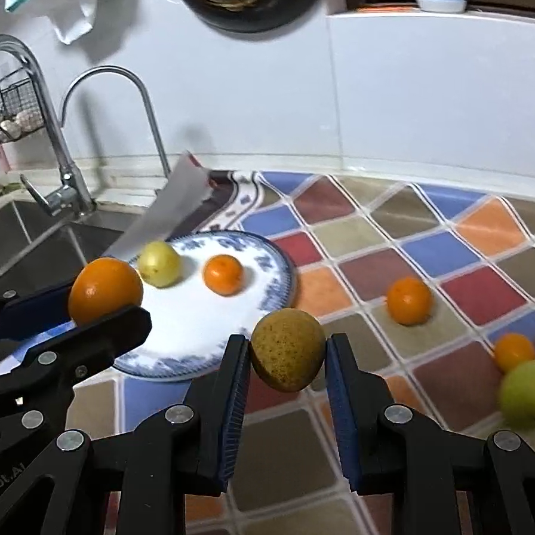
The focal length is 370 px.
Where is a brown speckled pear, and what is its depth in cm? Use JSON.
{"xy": [288, 350], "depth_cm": 11.0}
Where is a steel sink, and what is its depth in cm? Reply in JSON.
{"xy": [8, 241], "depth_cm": 62.9}
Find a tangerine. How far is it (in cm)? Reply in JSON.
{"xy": [409, 301], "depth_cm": 28.7}
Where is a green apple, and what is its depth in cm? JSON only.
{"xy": [531, 391], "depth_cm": 18.4}
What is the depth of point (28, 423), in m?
0.074
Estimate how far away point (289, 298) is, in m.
0.332
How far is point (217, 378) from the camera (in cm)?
9.5
